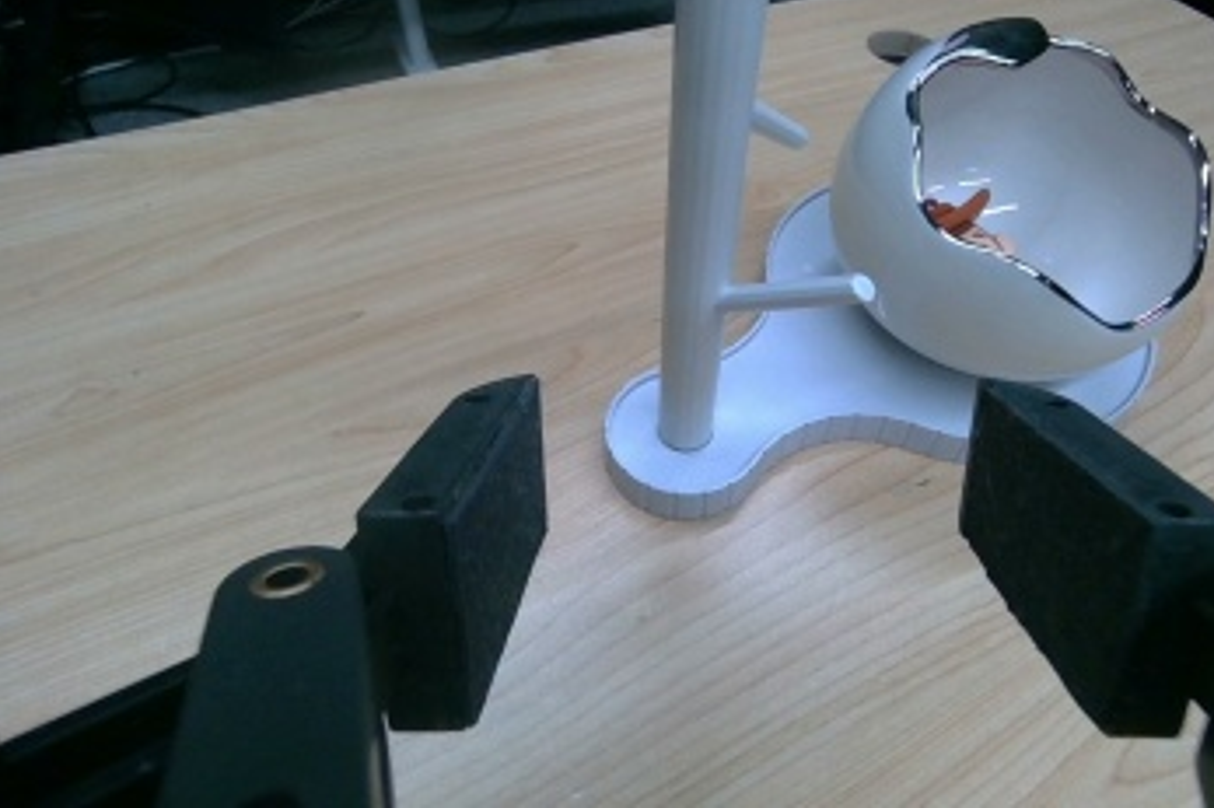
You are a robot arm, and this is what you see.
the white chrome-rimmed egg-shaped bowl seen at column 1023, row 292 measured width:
4.8 inches
